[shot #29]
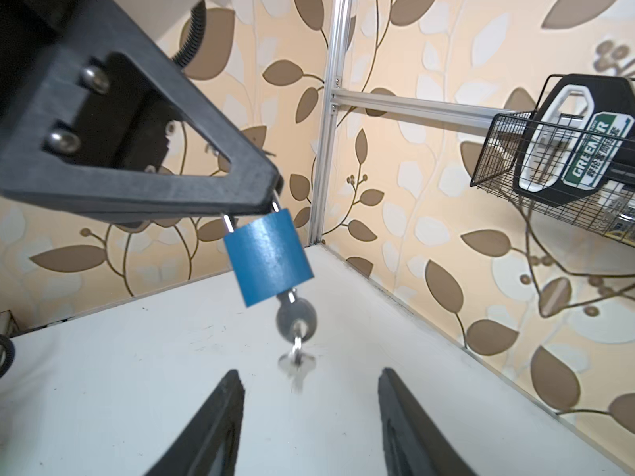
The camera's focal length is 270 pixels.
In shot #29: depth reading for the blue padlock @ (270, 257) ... 9 cm.
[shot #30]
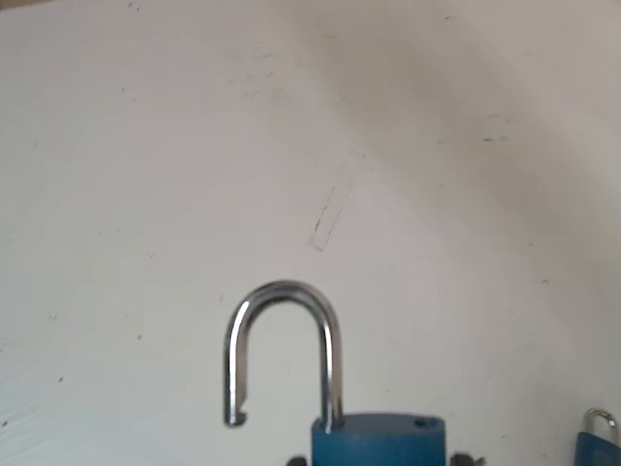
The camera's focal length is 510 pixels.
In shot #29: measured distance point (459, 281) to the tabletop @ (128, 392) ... 63 cm.
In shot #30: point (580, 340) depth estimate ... 32 cm.
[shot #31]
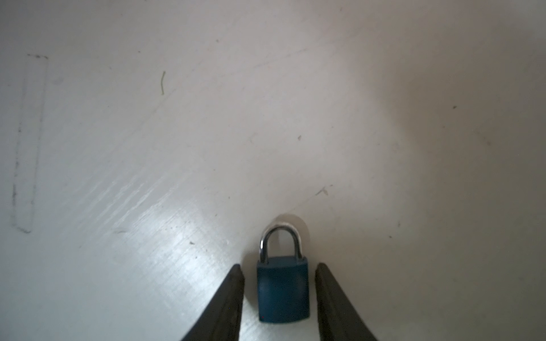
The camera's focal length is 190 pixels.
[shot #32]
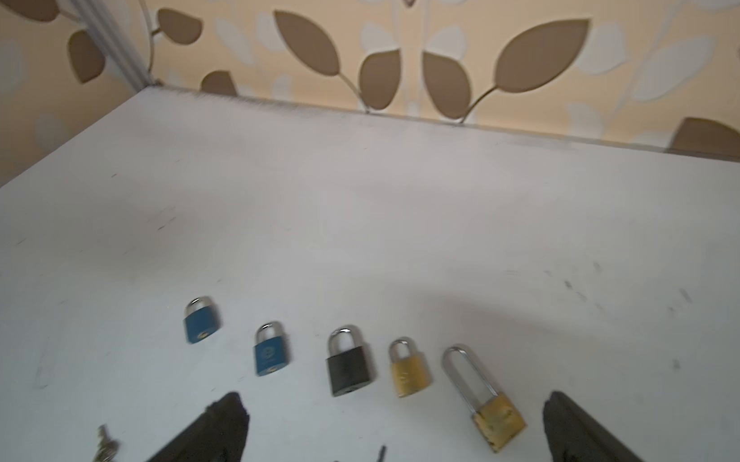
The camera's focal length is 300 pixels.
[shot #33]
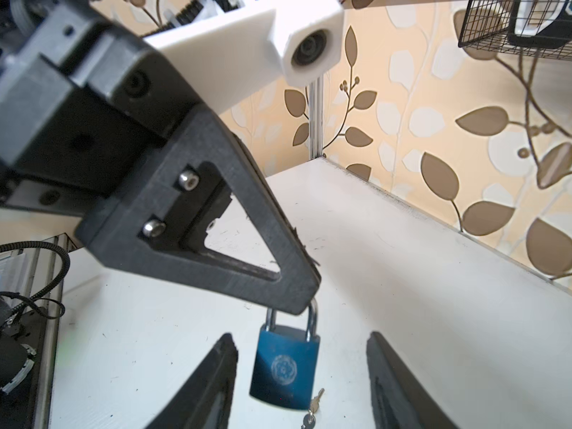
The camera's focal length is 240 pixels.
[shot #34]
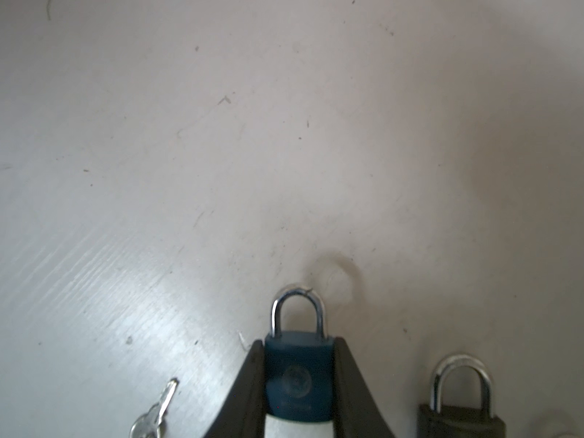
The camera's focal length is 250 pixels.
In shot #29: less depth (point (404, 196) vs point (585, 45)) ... Point (585, 45).
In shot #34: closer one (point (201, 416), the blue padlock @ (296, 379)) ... The blue padlock @ (296, 379).
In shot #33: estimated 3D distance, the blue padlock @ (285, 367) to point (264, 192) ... 6 cm.
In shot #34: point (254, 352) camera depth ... 9 cm.
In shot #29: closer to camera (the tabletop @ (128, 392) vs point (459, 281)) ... The tabletop @ (128, 392).
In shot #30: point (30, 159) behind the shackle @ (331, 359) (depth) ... 31 cm.
